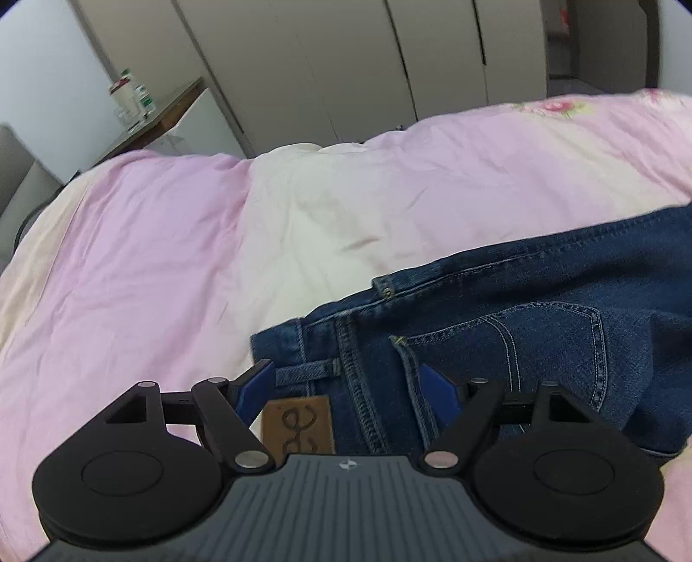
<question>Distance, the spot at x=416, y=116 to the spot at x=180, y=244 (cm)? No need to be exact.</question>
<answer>140</answer>
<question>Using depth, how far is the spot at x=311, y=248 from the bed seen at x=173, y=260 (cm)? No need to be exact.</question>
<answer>18</answer>
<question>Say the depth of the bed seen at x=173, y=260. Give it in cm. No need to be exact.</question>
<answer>37</answer>
